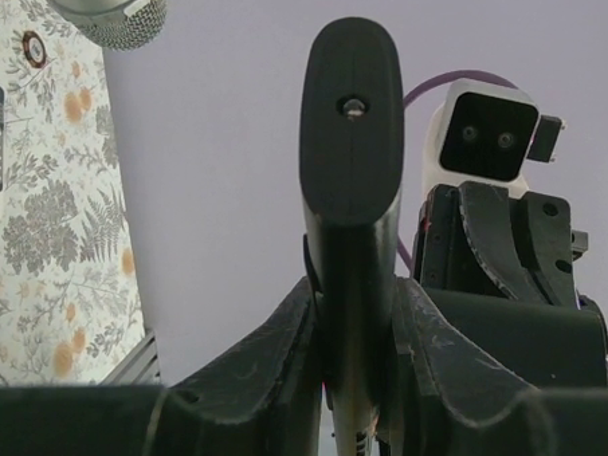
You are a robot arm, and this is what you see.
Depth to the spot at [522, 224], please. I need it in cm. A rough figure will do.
approx. 24 cm
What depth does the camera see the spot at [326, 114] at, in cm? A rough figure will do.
approx. 8 cm
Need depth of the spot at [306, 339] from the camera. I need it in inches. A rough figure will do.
approx. 4 in
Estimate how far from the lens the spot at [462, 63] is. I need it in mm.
approx. 820 mm
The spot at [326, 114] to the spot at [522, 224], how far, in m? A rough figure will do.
approx. 0.18 m
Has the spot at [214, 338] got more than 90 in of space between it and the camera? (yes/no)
no
